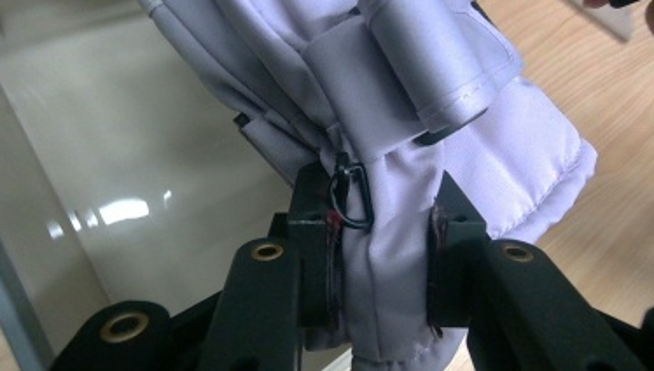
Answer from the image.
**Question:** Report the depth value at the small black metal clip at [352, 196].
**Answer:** 8.9 centimetres

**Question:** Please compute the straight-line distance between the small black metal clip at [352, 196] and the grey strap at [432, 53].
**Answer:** 3.6 centimetres

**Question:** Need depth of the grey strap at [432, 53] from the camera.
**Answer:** 7.5 centimetres

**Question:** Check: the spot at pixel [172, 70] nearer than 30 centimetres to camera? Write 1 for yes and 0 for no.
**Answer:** 1

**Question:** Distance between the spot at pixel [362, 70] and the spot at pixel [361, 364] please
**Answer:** 6.8 centimetres

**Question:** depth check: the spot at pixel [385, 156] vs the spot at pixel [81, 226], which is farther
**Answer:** The spot at pixel [81, 226]

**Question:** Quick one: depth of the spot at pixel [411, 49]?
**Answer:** 7.6 centimetres

